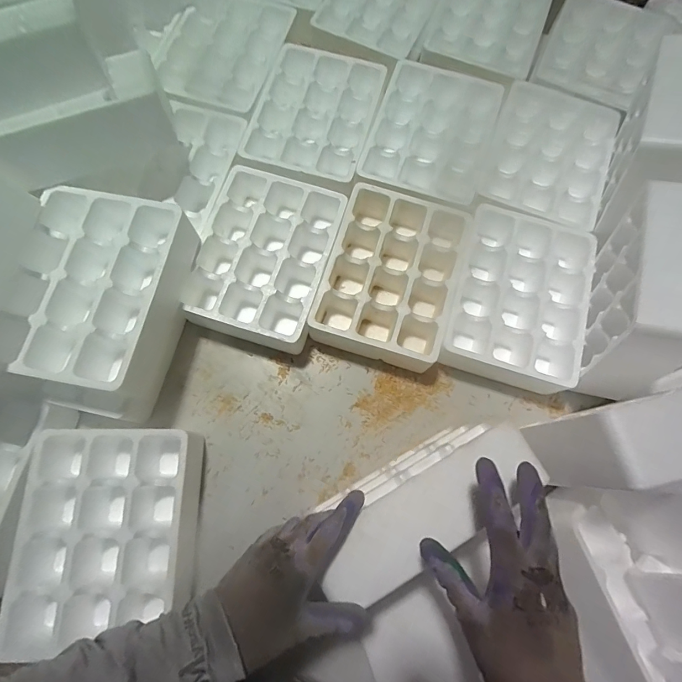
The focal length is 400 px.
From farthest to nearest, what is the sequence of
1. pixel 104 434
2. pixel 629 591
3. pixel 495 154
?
pixel 495 154
pixel 104 434
pixel 629 591

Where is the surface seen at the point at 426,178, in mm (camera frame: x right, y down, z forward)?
(134, -254, 629)

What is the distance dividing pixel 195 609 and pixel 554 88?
34.60 inches

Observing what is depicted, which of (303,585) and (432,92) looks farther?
(432,92)

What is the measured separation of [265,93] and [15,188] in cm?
38.3

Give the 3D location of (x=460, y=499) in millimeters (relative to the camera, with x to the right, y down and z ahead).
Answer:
(111, 148, 374)

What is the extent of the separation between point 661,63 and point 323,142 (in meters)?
0.438

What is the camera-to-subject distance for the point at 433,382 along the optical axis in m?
0.602

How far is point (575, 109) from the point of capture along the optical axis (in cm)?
67.0

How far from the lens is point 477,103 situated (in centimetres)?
65.1

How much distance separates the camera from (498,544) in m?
0.295

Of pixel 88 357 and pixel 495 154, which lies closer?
pixel 88 357

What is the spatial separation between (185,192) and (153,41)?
28.7 cm

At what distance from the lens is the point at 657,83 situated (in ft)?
1.557

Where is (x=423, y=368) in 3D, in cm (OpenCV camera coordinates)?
(12.2, 4.1, 59.2)

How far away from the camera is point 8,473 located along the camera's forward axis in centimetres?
49.2

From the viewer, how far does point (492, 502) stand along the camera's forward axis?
0.304 m

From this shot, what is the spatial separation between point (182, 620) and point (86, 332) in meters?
0.321

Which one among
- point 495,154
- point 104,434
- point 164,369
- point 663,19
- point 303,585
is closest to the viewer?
point 303,585

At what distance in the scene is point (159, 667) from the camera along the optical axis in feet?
0.903

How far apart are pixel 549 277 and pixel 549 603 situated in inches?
17.09

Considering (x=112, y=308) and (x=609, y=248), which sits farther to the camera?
(x=609, y=248)

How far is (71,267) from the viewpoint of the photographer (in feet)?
1.588
